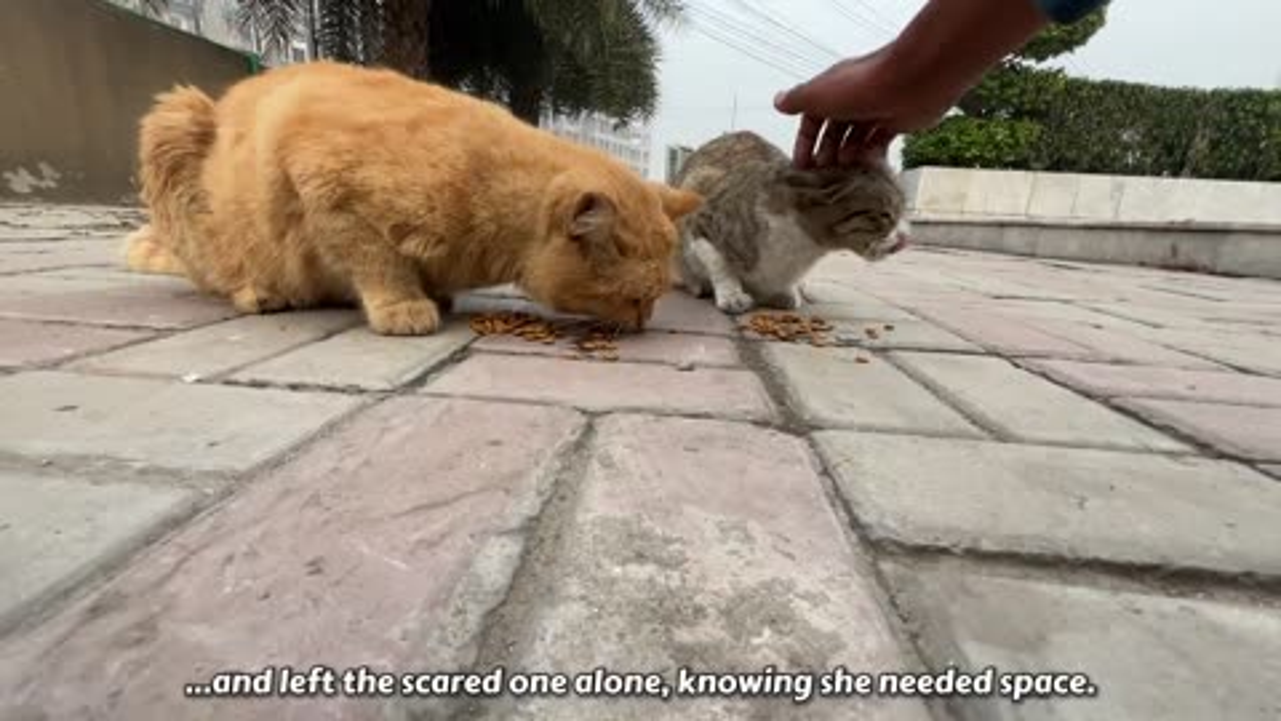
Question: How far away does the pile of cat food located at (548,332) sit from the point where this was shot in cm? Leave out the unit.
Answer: 71.9

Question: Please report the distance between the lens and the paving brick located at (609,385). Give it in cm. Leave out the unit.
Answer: 55.7

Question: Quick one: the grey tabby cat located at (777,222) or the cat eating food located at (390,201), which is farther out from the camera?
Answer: grey tabby cat

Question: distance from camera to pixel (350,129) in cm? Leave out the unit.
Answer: 64.9

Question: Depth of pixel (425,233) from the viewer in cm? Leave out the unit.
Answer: 65.1

